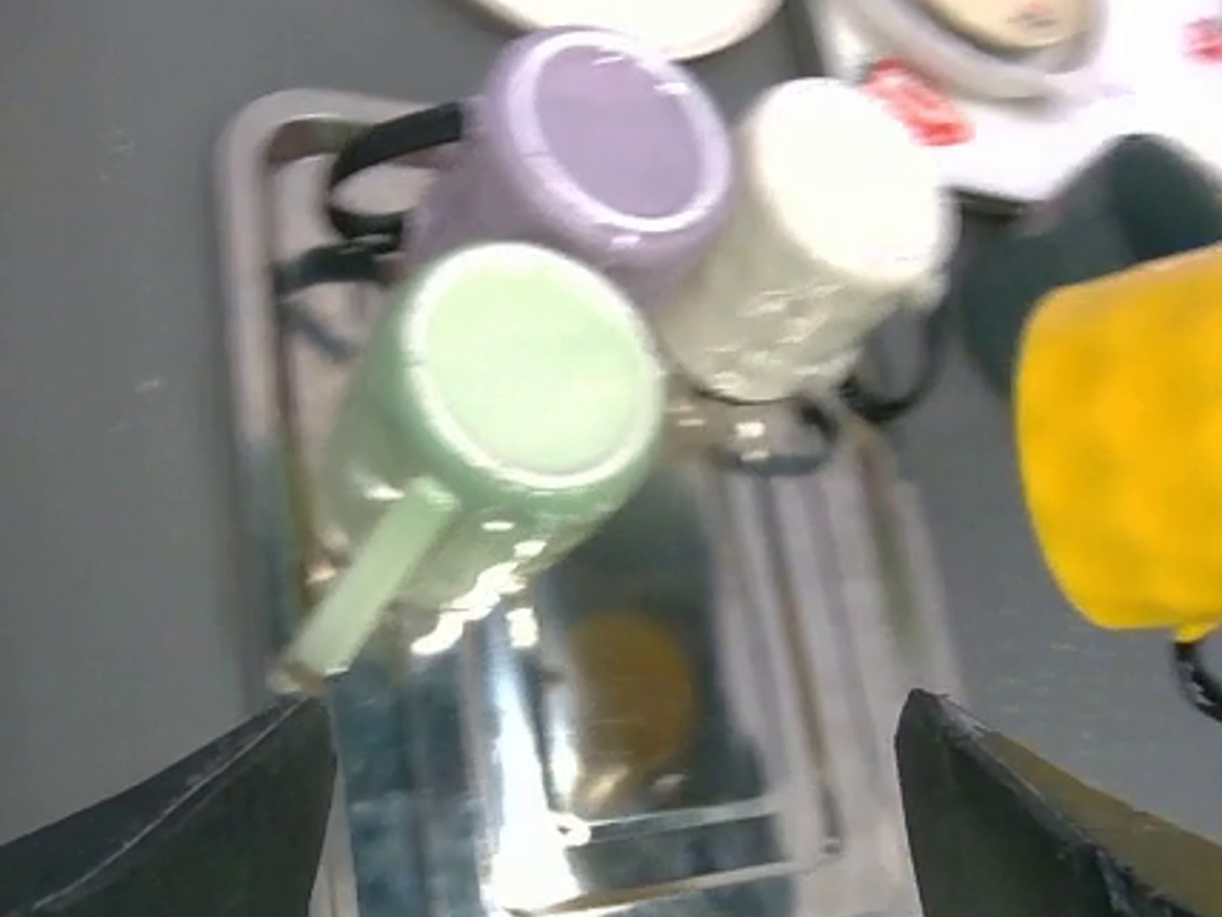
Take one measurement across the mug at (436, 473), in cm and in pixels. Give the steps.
True size ≈ 7.5 cm
Edges: (332, 434), (588, 531)
Apparent size = √((588 − 332)² + (531 − 434)²) = 274 px
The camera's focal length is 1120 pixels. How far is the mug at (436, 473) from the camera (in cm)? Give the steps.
Distance from the camera = focal length × true size / apparent size = 1120 × 7.5 / 274 = 30.7 cm
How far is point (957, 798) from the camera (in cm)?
12.2
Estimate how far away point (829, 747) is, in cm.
40.7
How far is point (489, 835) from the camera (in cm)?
34.5
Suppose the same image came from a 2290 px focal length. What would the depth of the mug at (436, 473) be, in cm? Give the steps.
Distance from the camera = focal length × true size / apparent size = 2290 × 7.5 / 274 = 62.7 cm
